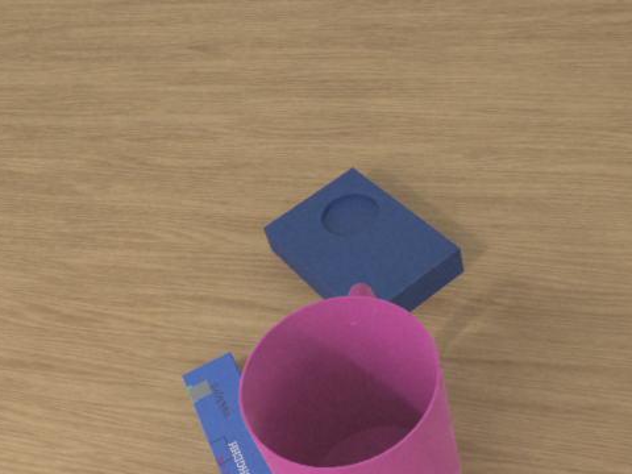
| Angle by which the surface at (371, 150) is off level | 0 degrees |
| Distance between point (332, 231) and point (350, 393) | 15.1 cm |
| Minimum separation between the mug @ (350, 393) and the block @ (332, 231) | 3.5 cm |
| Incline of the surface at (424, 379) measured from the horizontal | 89 degrees |
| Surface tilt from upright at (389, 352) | 1 degree |
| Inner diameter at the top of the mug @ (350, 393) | 9.0 cm |
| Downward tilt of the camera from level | 45 degrees |
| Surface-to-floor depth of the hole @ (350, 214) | 0.5 cm |
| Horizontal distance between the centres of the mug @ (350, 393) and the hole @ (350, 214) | 20.0 cm |
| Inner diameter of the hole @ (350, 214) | 4.0 cm |
